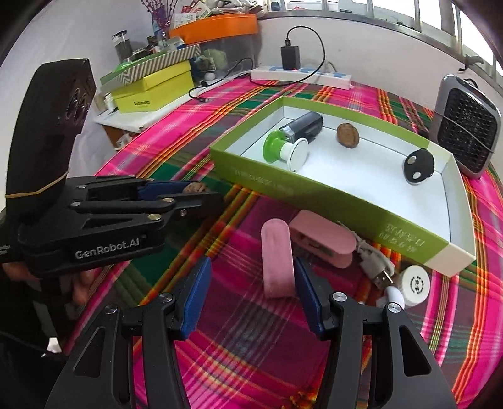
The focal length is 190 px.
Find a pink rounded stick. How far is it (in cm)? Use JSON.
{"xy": [276, 244], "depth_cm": 11.1}
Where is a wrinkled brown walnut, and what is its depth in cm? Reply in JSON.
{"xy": [348, 137], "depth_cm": 17.9}
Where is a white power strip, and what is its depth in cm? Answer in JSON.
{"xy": [338, 80], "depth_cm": 32.4}
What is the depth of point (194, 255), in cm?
14.0
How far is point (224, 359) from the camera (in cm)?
9.1
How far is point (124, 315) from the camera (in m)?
0.063
